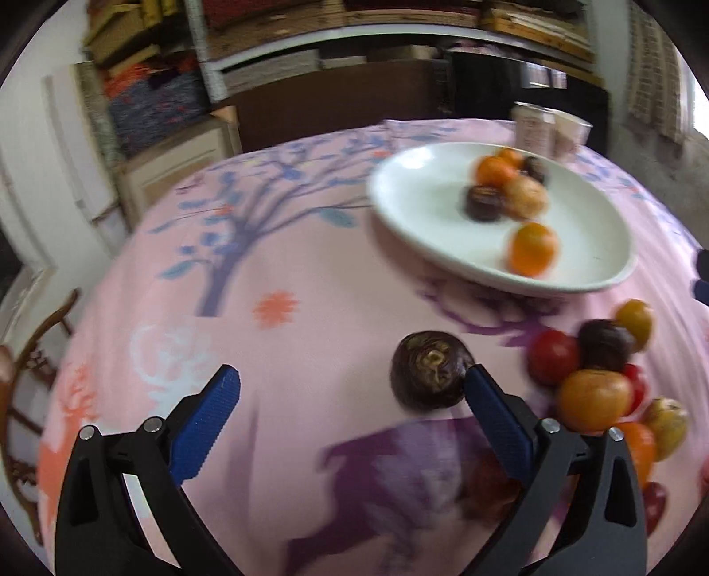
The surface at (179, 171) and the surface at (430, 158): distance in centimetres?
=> Roughly 109.7 cm.
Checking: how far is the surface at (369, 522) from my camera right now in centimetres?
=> Roughly 9.1 cm.
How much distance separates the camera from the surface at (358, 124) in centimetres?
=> Roughly 93.7 cm.
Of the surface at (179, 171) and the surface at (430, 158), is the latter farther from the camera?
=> No.
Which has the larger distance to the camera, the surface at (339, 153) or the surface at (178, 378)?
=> The surface at (339, 153).
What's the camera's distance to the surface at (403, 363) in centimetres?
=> Roughly 11.9 cm.
